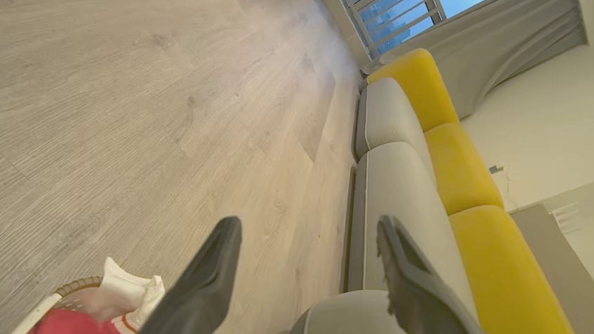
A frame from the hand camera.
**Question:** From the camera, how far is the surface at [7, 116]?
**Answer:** The depth is 523 mm.

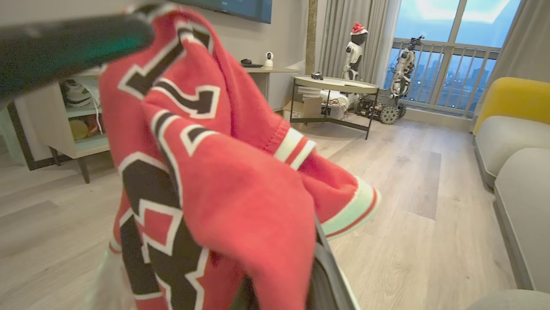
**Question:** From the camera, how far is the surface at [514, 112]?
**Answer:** The depth is 2113 mm.

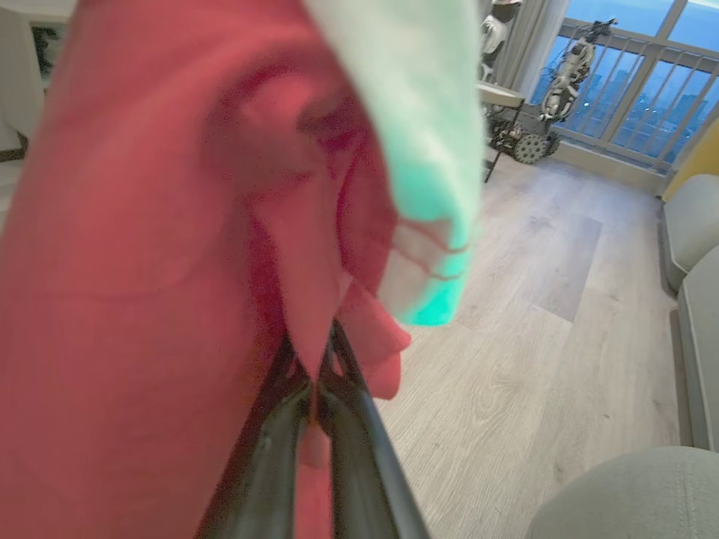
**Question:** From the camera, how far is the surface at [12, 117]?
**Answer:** The depth is 1130 mm.

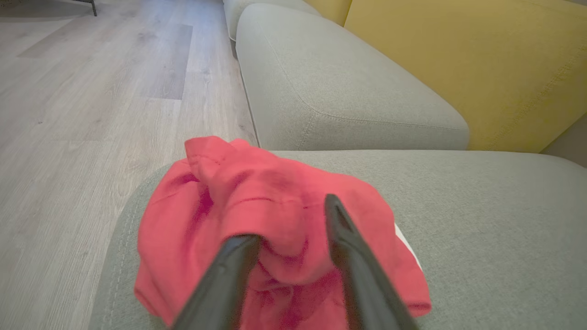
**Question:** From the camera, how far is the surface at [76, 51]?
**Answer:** The depth is 1114 mm.

